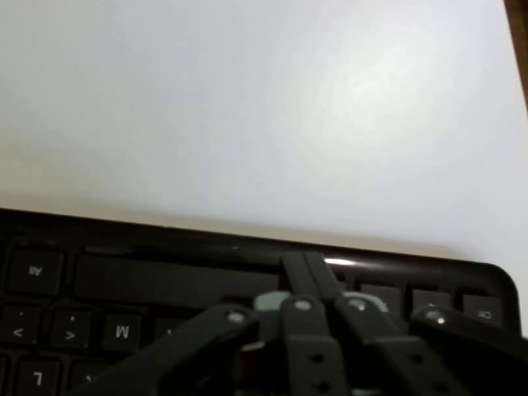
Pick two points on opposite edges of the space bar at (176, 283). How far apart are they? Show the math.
Actual span ≈ 1.7 cm
Edge pixels: (174, 306), (178, 263)
Span in the image = √((178 − 174)² + (306 − 263)²) = 43 px
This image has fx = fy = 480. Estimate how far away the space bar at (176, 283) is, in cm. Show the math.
Distance = focal length × actual span / span in the image = 480 × 1.7 / 43 = 19.0 cm
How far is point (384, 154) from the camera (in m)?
0.229
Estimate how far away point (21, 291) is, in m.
0.178
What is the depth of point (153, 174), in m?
0.211
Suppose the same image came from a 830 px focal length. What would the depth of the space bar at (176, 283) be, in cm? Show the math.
Distance = focal length × actual span / span in the image = 830 × 1.7 / 43 = 32.8 cm
